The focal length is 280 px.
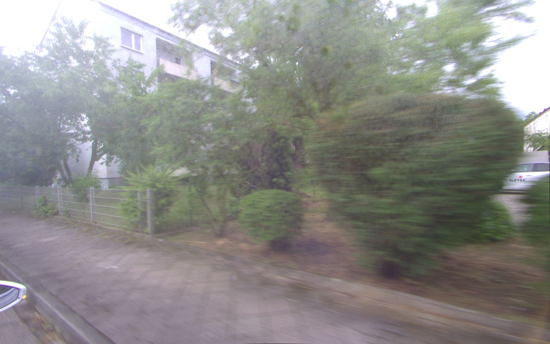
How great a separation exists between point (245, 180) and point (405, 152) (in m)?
7.19

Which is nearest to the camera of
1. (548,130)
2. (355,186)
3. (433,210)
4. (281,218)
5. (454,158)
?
(454,158)

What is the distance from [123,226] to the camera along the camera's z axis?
20.9ft

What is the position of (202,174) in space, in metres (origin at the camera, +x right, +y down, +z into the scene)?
(-1.26, -0.05, 4.90)

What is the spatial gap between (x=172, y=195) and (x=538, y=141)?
583cm

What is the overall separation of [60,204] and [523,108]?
1129 cm

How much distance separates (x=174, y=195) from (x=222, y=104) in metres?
2.68

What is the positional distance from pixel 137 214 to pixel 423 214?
545 centimetres

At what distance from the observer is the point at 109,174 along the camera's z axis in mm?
19995

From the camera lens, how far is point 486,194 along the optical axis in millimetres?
2313

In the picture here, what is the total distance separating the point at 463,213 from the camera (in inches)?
94.4

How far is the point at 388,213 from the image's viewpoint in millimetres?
2546

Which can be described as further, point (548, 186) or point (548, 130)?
point (548, 130)

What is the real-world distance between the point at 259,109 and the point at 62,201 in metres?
7.38

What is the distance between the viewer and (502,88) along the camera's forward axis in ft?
14.3

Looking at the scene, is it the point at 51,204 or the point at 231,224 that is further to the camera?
the point at 51,204

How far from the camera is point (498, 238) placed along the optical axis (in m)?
4.83

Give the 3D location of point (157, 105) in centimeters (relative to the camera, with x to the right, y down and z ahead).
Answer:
(-209, -122, 501)

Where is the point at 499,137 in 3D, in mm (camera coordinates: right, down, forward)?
(1775, -303, 2224)

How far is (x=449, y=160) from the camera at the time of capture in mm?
2276

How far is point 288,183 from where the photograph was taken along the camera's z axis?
918 centimetres

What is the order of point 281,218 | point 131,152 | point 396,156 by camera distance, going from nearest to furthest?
point 396,156, point 281,218, point 131,152

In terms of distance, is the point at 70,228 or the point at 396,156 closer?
the point at 396,156
